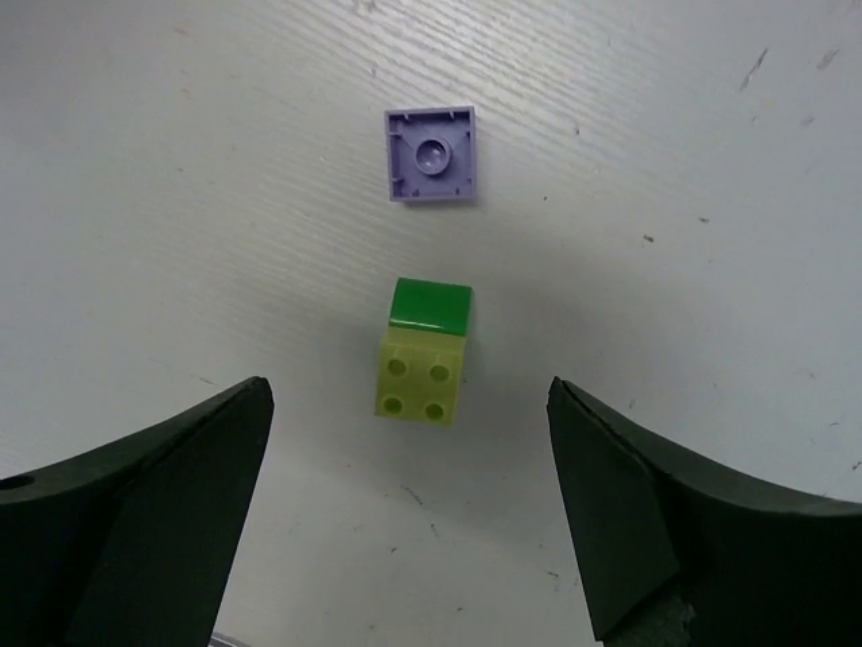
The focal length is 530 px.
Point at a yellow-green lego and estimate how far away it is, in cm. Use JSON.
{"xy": [420, 360], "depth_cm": 20.0}
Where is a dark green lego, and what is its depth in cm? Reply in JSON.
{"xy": [426, 306], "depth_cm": 21.6}
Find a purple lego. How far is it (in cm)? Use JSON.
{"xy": [428, 140], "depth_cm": 19.0}
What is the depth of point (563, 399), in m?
0.138
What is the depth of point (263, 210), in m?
0.225
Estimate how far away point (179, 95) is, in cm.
21.2
